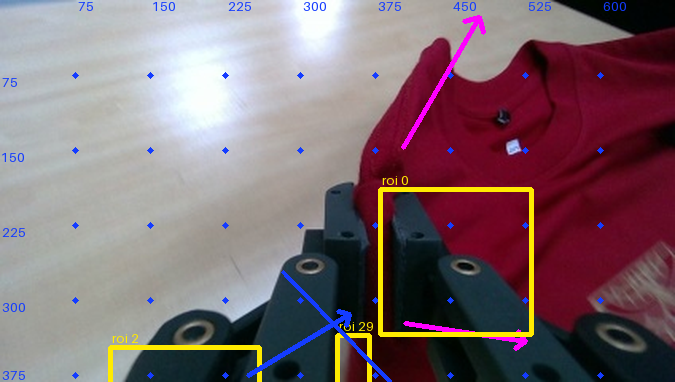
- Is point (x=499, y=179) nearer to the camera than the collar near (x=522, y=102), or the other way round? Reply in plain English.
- When the collar near (x=522, y=102) and point (x=499, y=179) are compared by distance to the camera, the closer is point (x=499, y=179).
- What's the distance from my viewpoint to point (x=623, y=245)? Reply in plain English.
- From where the picture was taken, point (x=623, y=245) is about 20.0 centimeters away.
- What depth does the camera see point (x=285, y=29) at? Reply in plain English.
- Point (x=285, y=29) sits 36.8 centimeters from the camera.
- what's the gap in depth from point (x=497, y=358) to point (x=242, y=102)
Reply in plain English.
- Point (x=242, y=102) sits deeper in the scene than point (x=497, y=358), by 22.6 centimeters.
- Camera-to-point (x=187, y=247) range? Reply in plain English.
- The image puts point (x=187, y=247) at a depth of 18.6 centimeters.
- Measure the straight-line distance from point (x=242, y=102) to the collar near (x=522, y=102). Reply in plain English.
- Point (x=242, y=102) and the collar near (x=522, y=102) sit about 22.5 centimeters from each other.
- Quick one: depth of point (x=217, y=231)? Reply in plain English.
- In camera coordinates, point (x=217, y=231) has a depth of 19.5 centimeters.
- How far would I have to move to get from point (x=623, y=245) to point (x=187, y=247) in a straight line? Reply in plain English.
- A string stretched from point (x=623, y=245) to point (x=187, y=247) would measure 24.9 centimeters.
